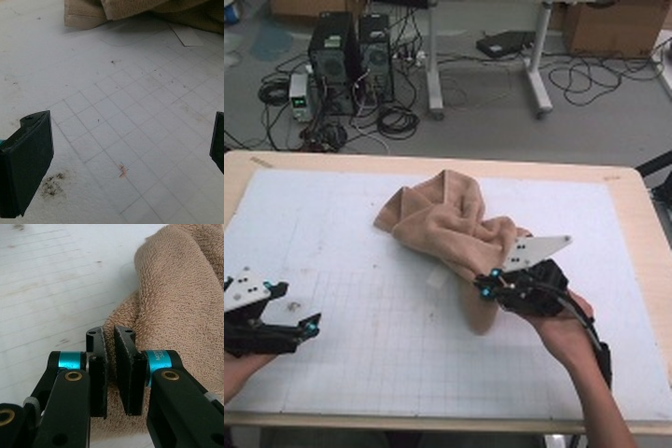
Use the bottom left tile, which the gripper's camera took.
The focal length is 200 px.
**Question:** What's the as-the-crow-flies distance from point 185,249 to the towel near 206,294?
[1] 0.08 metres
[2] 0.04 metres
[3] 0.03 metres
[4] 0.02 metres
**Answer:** 2

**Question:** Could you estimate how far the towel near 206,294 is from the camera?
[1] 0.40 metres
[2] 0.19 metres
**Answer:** 2

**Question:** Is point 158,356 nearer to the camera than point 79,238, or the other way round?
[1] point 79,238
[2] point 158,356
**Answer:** 2

